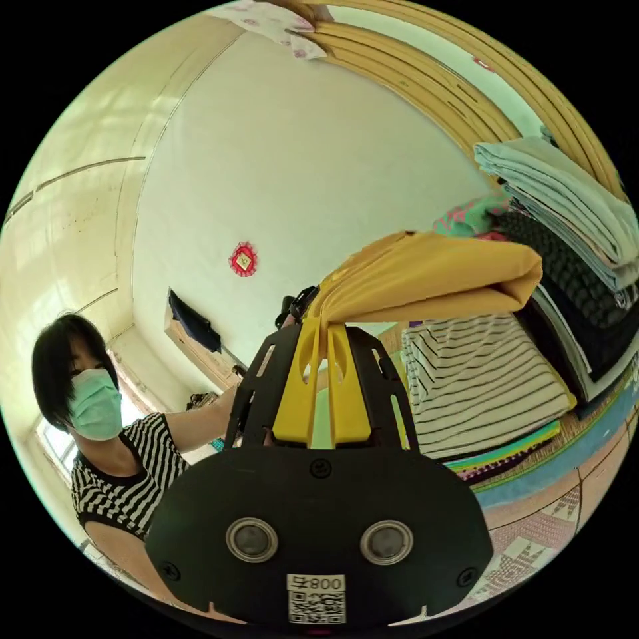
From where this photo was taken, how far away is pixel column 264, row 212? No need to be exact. 124 cm from the camera.
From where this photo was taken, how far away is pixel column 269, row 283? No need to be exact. 159 cm from the camera.
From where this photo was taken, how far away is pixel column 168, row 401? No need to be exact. 335 cm from the camera.
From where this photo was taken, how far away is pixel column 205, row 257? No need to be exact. 163 cm from the camera.
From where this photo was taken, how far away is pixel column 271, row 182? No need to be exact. 109 cm from the camera.
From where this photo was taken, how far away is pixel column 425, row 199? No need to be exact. 91 cm from the camera.
